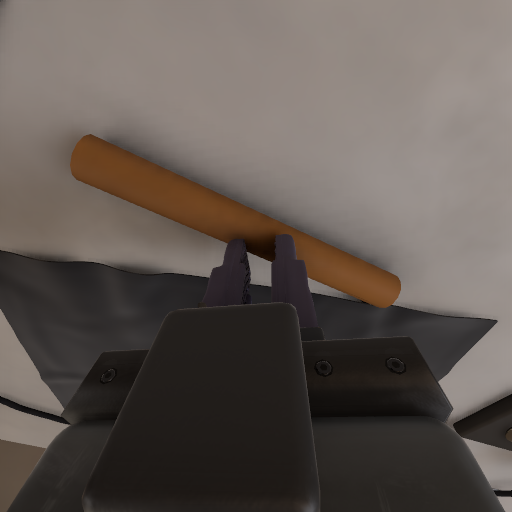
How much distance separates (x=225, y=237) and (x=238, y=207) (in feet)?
0.067

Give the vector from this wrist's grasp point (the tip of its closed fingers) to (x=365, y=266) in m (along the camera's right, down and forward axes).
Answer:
(0.072, 0.008, 0.012)

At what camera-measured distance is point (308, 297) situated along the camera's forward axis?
3.93 inches

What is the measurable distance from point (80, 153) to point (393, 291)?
8.31 inches

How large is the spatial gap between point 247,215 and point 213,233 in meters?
0.024

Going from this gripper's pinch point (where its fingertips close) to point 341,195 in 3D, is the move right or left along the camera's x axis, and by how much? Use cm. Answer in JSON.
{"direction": "right", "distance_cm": 5.3}

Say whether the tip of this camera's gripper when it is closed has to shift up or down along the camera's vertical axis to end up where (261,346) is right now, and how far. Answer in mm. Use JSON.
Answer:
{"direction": "down", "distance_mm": 18}

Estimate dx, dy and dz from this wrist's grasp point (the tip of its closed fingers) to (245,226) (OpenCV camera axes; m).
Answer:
(-0.011, -0.017, -0.008)

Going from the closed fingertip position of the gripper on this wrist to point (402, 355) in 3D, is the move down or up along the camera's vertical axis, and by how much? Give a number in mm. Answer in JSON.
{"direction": "down", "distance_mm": 26}

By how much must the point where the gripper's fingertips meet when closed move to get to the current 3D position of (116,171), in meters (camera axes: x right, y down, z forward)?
(-0.081, -0.046, -0.024)

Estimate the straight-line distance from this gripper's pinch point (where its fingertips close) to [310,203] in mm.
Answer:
49

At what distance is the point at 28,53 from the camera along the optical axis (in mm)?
129

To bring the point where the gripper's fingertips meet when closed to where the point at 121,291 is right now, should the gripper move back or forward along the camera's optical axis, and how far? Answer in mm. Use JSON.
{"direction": "forward", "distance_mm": 52}

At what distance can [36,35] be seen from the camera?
0.410 feet

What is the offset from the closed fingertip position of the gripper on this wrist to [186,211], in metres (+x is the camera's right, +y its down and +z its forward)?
(-0.045, -0.026, -0.014)

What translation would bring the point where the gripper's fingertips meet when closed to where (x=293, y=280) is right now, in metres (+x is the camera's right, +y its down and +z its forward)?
(0.013, 0.012, -0.048)

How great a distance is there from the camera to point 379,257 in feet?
0.616

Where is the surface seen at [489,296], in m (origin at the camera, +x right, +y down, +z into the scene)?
(0.194, 0.034, 0.203)

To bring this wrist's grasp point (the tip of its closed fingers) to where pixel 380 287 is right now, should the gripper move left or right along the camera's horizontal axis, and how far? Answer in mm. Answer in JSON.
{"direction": "right", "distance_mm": 83}

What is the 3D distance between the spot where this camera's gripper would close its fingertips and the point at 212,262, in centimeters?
5.6
